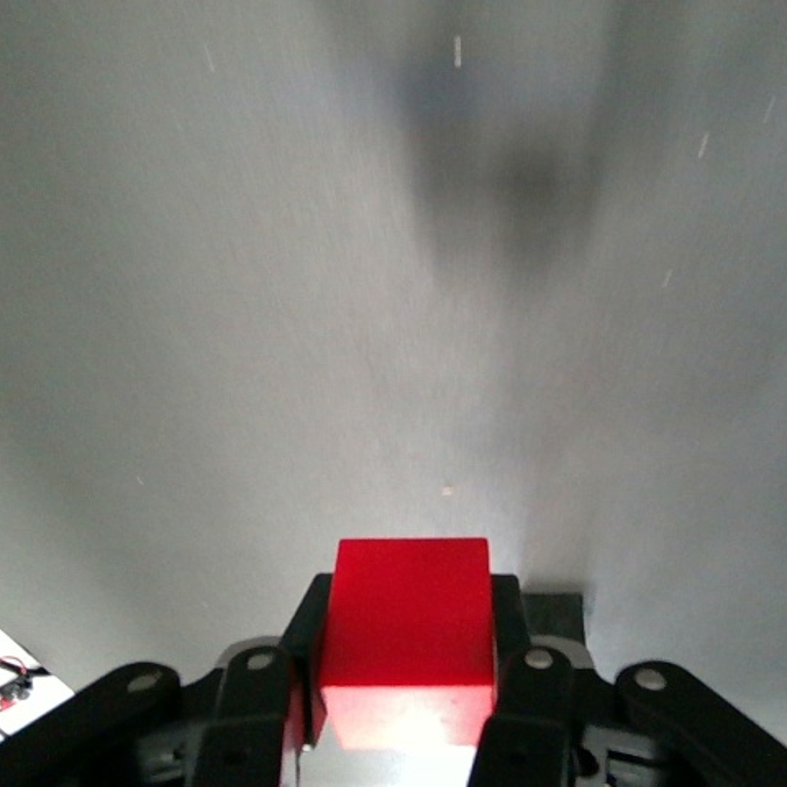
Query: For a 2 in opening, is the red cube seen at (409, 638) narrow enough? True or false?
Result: true
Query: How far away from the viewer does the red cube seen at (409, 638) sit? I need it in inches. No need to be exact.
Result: 5 in
